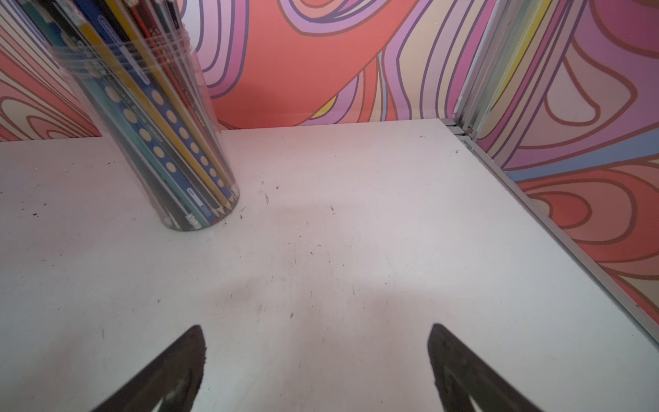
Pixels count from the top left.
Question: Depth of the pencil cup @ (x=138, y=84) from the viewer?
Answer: 15.0 cm.

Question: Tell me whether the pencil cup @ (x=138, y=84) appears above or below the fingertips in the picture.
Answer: Above.

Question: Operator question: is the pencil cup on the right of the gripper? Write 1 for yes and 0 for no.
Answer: 0

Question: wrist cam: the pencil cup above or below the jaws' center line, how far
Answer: 8.7 cm up.

